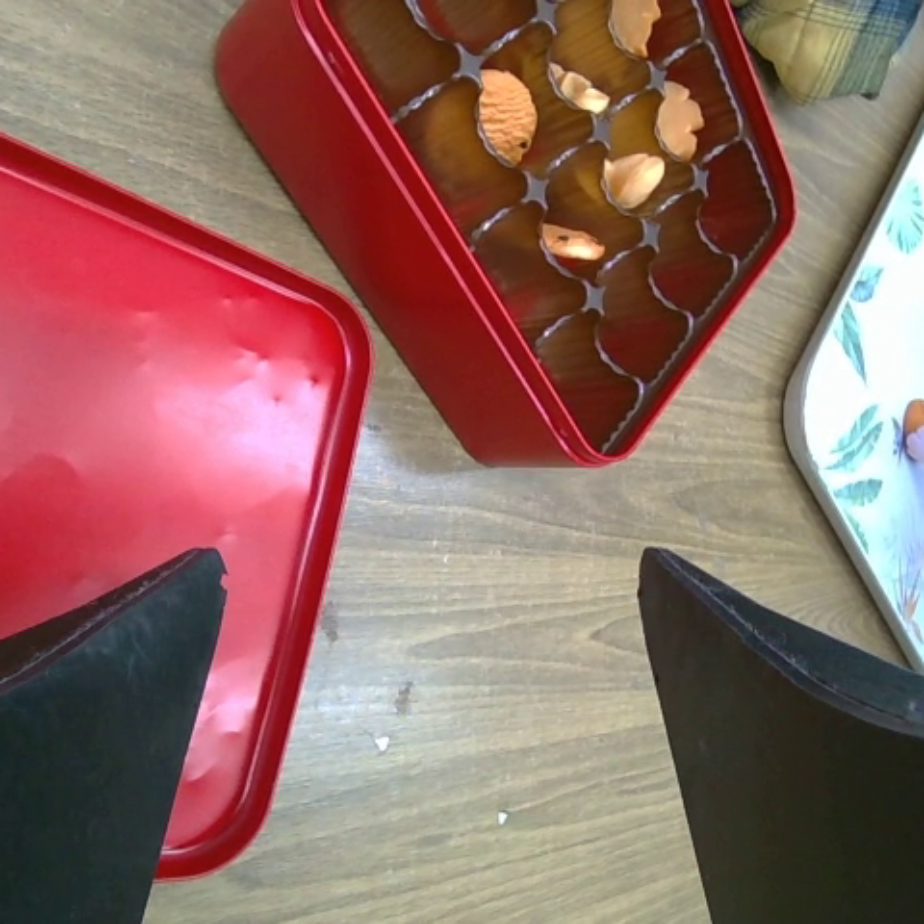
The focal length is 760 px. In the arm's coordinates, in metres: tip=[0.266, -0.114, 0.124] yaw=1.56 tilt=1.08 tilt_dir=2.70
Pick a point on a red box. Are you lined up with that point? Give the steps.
Red box: at (532, 374)
Going straight down, the gripper lands at: (223, 547)
Gap right in the image ≈ 0.078 m
Gap up in the image ≈ 0.054 m
Image right, in the arm's axes = (cos(yaw), sin(yaw)) = (cos(1.56), sin(1.56)) = (0.011, 1.000)
Image up, in the arm's axes = (-sin(yaw), cos(yaw)) = (-1.000, 0.011)
Move = gap right × image right + gap up × image up = 0.078 × (0.011, 1.000) + 0.054 × (-1.000, 0.011) = (-0.053, 0.079) m
Target = tip + move = (0.266, -0.114) + (-0.053, 0.079) = (0.213, -0.035) m
Length of the move = √((-0.053)² + 0.079²) = 0.095 m
Lined up (within 0.02 m)? 0.095 ≥ 0.02, so no
